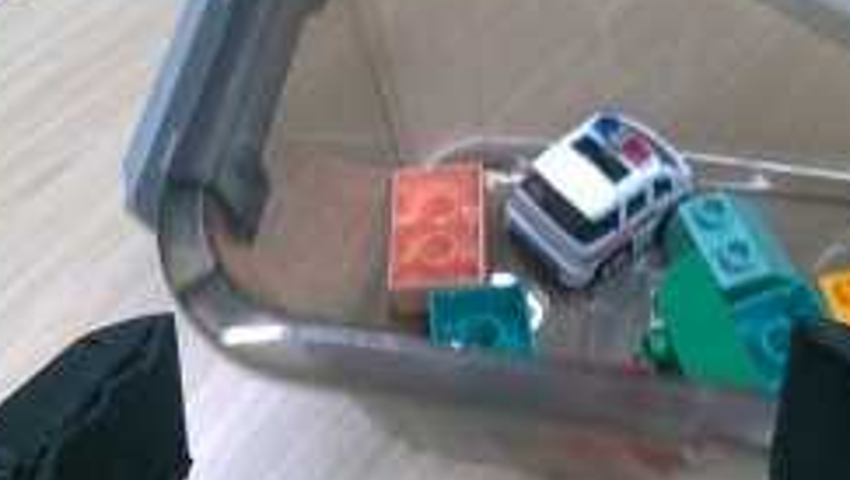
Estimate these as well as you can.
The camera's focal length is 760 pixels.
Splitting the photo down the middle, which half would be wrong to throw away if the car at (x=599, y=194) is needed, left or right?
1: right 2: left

1

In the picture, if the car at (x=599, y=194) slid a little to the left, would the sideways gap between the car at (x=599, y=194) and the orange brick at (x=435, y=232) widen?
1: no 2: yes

1

